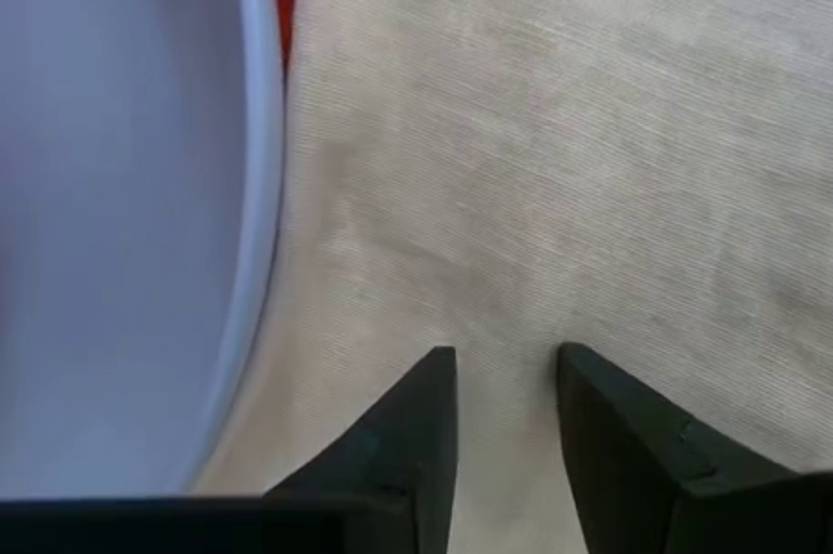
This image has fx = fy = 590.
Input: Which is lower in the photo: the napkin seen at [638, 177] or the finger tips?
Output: The finger tips.
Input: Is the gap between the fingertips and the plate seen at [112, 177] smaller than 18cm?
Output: Yes.
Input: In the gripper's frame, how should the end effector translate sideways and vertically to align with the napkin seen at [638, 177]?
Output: Right 2.3cm; up 3.4cm.
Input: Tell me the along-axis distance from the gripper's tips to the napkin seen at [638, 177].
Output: About 0.8cm.
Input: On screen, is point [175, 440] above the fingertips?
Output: No.
